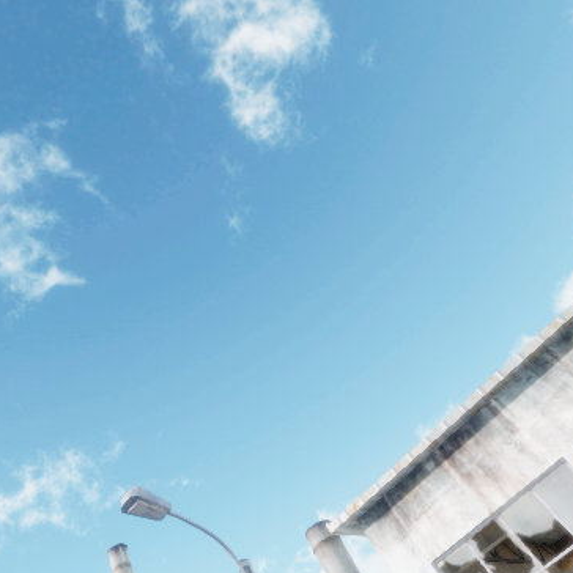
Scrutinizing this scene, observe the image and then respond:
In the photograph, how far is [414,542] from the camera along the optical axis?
1166cm

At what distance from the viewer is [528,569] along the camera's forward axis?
18.8 metres

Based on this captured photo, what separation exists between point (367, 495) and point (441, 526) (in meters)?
1.84

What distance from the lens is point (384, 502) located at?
41.0ft

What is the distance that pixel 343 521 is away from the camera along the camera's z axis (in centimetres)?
1248

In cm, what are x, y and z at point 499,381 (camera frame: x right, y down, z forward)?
(477, 227, 1169)

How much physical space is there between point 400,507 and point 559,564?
1535cm

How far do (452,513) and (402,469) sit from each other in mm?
1440

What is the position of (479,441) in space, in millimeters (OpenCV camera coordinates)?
(4435, 3710, 11799)

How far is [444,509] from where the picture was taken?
11595 mm

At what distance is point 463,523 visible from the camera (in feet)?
36.8

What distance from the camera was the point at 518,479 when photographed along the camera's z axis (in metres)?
11.0

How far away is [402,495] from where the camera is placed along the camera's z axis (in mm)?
12320

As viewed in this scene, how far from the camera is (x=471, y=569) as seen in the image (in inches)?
581

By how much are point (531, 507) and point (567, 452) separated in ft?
11.2

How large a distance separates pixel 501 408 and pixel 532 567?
12.1 meters

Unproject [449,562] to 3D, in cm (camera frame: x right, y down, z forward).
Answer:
(449, 778, 1366)
